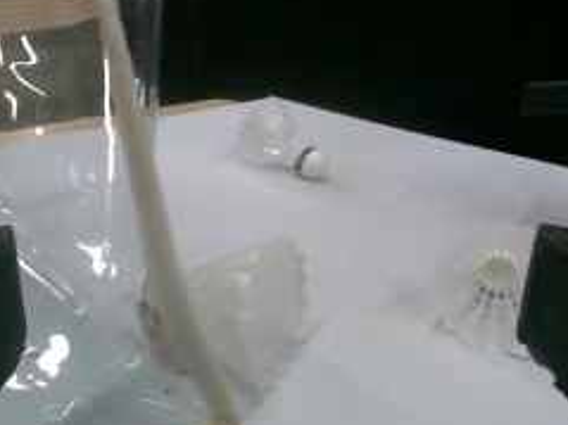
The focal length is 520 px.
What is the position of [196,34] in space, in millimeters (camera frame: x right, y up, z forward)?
(-246, 496, 1412)

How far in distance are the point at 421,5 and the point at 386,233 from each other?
74.2cm

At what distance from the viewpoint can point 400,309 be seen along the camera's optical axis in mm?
290

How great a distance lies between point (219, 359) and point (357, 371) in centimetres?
6.2

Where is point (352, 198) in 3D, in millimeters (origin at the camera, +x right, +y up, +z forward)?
(55, 12, 436)

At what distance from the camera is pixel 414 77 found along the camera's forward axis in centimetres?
100.2

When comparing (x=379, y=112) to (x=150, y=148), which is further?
(x=379, y=112)

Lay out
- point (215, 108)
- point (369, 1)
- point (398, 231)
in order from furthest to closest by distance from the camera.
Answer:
point (369, 1), point (215, 108), point (398, 231)

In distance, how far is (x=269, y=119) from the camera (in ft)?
1.51

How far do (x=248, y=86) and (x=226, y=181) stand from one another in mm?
947

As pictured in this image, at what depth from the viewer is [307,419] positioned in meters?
0.21

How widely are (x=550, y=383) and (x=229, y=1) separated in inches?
50.78

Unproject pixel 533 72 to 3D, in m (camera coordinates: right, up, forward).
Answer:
(0.388, 0.221, 0.865)

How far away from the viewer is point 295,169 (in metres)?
0.46

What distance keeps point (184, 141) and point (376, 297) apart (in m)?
0.30

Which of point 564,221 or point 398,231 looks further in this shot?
point 564,221

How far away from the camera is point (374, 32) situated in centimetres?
105.5

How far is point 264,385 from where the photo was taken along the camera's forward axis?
0.22 metres

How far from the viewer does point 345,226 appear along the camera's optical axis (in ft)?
1.25

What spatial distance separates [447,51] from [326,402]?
0.86 metres

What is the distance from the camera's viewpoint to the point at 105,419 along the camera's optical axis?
0.615 ft

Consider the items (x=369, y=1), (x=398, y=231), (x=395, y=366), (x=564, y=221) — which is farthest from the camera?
(x=369, y=1)

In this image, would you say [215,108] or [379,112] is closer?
[215,108]
